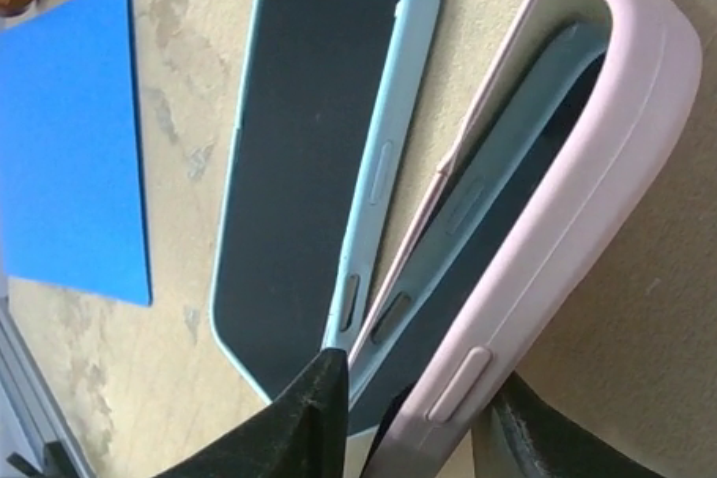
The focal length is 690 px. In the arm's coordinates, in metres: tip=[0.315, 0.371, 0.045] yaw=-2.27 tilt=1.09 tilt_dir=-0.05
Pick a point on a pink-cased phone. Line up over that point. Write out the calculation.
Pink-cased phone: pixel (470, 362)
Where the gripper would land: (408, 360)
Error right in the picture ≈ 0.037 m
Error up in the picture ≈ 0.009 m
Picture right, in the arm's axes = (cos(yaw), sin(yaw)) = (cos(-2.27), sin(-2.27)) = (-0.644, -0.765)
Picture up, in the arm's axes = (-sin(yaw), cos(yaw)) = (0.765, -0.644)
Move = error right × picture right + error up × picture up = 0.037 × (-0.644, -0.765) + 0.009 × (0.765, -0.644) = (-0.017, -0.034) m
New position = tip + move = (0.315, 0.371) + (-0.017, -0.034) = (0.298, 0.337) m
Distance to move = √((-0.017)² + (-0.034)²) = 0.038 m
Lined up before the move (within 0.02 m)? 0.038 ≥ 0.02, so no
